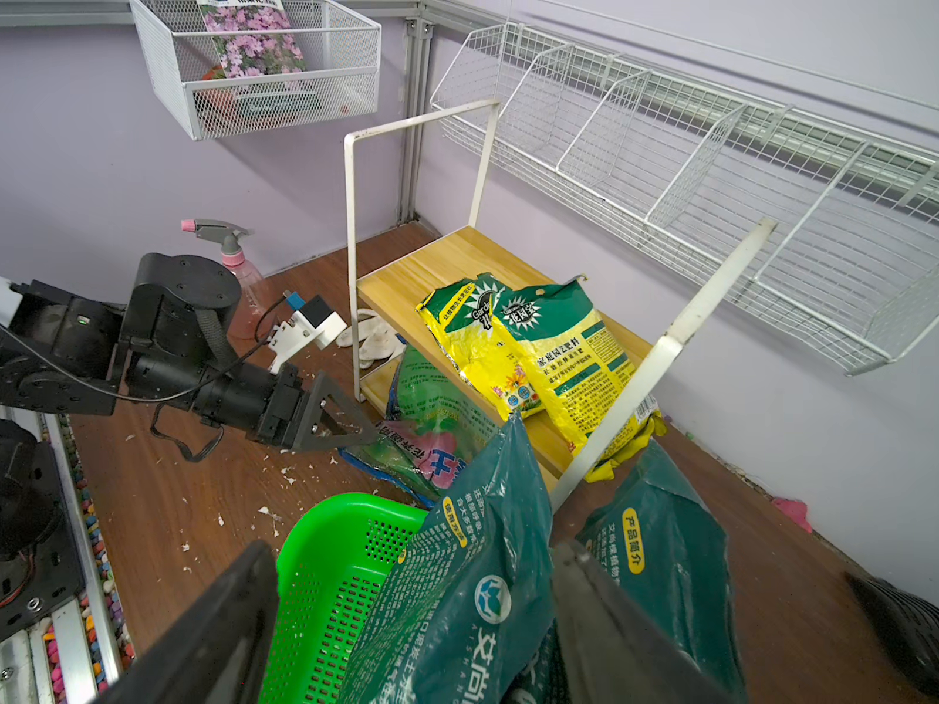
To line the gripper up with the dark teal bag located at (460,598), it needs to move 2.3cm right.
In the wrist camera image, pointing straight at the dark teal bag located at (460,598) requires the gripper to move down.
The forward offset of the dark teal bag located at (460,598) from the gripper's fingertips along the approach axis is 5.8cm.
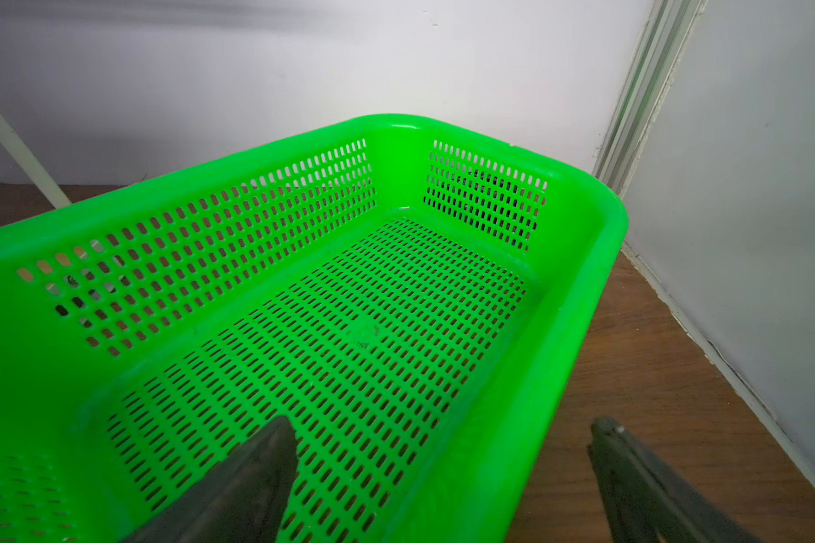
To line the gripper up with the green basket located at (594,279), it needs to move 8.3cm right.
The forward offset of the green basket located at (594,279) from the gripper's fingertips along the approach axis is 8.6cm.
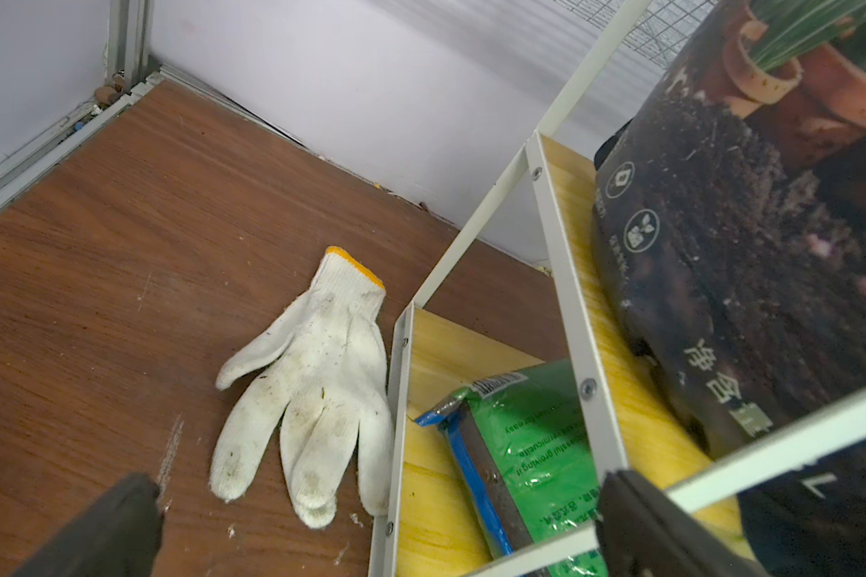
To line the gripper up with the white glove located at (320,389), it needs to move 3.6cm left.
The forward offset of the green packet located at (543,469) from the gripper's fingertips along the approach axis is 11.2cm.
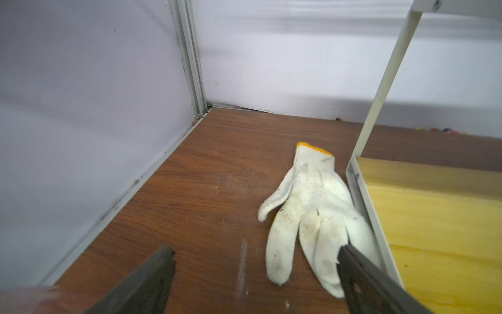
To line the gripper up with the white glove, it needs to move 6.7cm right.
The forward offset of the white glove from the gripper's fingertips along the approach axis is 9.7cm.
